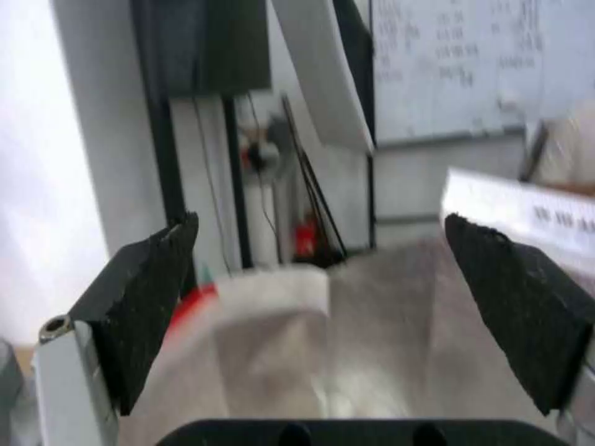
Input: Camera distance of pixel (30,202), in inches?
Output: about 25 in
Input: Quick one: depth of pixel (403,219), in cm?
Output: about 283 cm
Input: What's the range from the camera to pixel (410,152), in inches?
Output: about 105 in
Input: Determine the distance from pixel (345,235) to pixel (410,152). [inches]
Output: about 32 in
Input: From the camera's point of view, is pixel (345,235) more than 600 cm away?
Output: no
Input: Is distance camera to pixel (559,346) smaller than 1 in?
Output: no
